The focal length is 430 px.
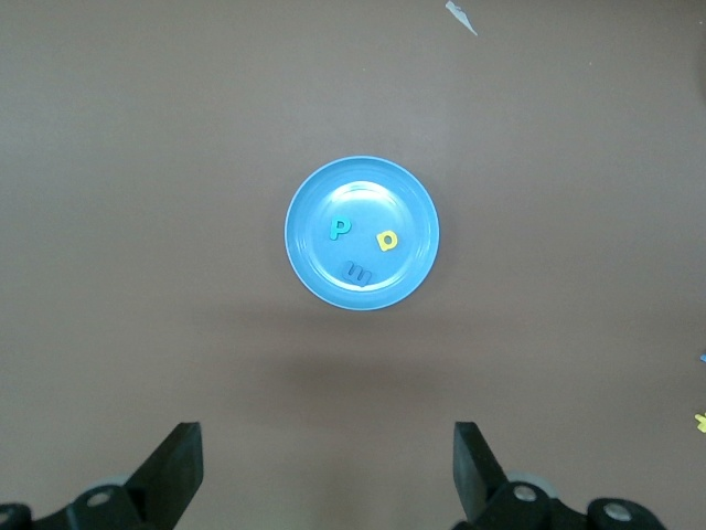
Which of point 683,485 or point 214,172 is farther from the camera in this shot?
point 683,485

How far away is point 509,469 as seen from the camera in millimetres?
608

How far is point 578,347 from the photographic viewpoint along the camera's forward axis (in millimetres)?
583

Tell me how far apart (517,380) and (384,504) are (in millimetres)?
264

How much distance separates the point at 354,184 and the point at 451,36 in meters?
0.22

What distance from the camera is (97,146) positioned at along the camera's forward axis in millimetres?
564

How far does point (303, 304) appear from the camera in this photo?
0.58 metres

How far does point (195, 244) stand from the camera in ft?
1.90

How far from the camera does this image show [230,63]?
1.793 feet

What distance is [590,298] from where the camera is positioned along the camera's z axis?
57.4 centimetres

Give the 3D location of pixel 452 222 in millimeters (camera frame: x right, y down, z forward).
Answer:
(127, -62, 565)

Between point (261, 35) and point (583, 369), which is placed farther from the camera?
point (583, 369)

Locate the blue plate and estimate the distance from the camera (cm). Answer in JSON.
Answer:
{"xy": [319, 277], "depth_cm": 56.4}

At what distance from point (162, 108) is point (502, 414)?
619 mm

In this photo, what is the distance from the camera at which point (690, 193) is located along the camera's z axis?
55.2 centimetres

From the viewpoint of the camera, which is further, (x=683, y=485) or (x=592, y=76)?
(x=683, y=485)

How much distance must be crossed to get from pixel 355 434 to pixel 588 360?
340 millimetres

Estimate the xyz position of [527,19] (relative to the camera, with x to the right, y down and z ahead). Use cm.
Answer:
(21.4, -31.3, 52.9)
